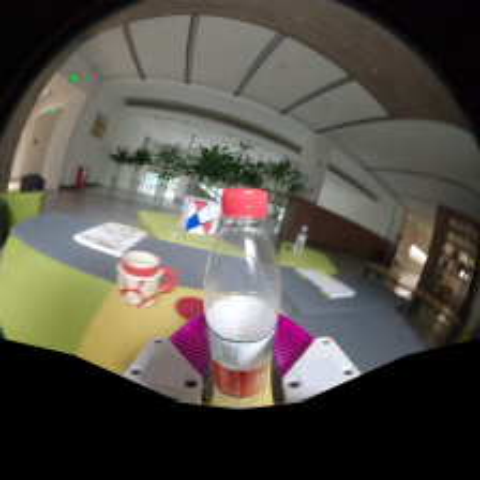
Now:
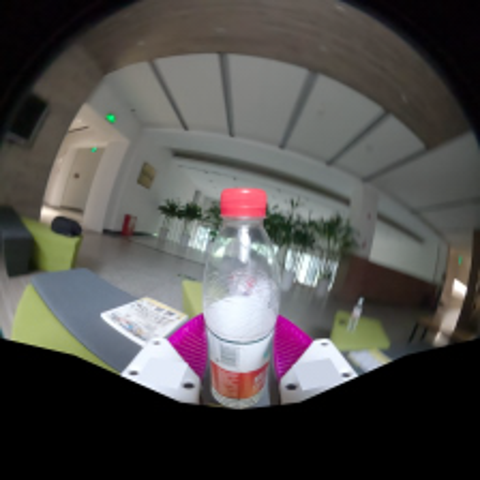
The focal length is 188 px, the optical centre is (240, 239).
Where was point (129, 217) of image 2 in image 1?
[82, 169]
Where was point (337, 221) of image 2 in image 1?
[286, 165]
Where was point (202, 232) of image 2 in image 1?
[151, 177]
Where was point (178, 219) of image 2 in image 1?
[129, 166]
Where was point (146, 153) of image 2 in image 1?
[102, 104]
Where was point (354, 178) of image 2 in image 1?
[307, 128]
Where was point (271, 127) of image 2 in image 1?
[228, 75]
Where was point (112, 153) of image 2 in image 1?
[70, 110]
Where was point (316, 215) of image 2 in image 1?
[265, 158]
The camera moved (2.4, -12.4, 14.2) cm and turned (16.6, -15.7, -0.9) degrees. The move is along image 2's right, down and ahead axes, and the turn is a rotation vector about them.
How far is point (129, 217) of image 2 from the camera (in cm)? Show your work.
Match in image 1: (82, 169)
Lens distortion: too large to triangulate
Estimated depth ≈ 454.1 cm
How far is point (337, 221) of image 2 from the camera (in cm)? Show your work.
Match in image 1: (286, 165)
Lens distortion: too large to triangulate
Estimated depth ≈ 381.5 cm
